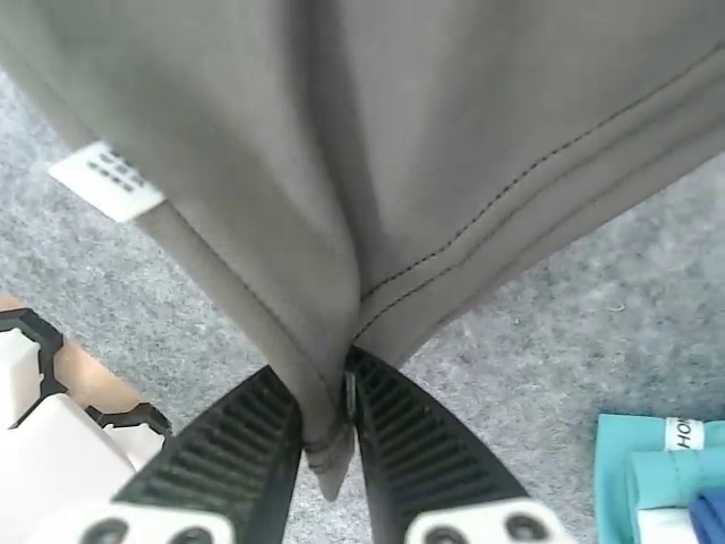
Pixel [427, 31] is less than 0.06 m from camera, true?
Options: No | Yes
No

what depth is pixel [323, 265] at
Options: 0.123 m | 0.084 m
0.123 m

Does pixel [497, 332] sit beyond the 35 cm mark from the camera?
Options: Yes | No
No

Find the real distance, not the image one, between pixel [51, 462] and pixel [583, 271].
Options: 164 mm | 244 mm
164 mm

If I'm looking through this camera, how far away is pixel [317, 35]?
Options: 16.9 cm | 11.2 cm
11.2 cm

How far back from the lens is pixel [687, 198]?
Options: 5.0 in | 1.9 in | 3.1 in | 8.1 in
5.0 in

